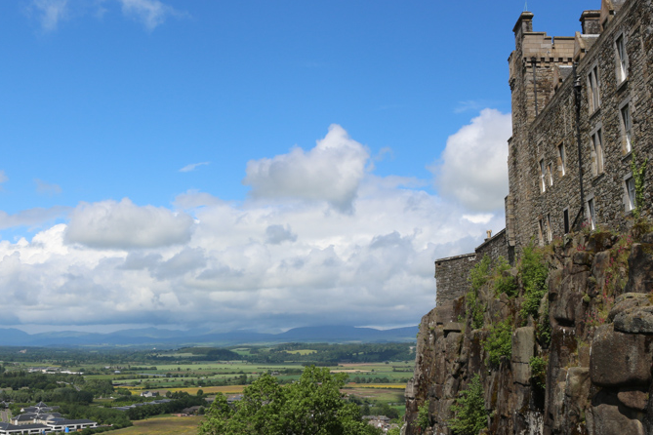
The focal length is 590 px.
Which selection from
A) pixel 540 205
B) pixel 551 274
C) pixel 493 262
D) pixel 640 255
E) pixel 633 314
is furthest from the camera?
pixel 493 262

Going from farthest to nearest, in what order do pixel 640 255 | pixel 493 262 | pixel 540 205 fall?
1. pixel 493 262
2. pixel 540 205
3. pixel 640 255

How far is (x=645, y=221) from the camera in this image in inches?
716

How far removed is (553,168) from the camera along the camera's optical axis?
3120cm

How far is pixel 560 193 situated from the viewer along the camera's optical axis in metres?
30.3

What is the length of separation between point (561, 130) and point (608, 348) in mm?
19351

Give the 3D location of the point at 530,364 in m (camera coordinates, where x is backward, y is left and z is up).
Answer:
(-21.20, -7.37, -5.32)

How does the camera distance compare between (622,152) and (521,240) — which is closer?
(622,152)

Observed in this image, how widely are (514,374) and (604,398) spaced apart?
8666mm

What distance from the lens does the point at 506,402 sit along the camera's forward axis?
74.3 feet

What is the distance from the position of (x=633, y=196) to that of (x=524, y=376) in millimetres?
7986

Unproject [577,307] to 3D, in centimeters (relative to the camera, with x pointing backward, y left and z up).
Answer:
(-1805, -769, -278)

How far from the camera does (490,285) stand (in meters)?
28.1

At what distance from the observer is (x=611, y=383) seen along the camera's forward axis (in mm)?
13077

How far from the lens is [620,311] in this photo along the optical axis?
1353cm

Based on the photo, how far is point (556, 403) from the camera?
17.2 meters

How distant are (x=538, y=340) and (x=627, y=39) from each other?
11843 millimetres

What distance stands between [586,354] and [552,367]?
181cm

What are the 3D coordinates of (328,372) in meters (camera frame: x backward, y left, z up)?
(-39.76, -0.14, -10.55)

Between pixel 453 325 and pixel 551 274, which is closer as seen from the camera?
pixel 551 274

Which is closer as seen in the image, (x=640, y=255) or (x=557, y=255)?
(x=640, y=255)

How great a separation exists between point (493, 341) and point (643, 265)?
10.2 m

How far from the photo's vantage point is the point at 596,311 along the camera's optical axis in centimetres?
1712
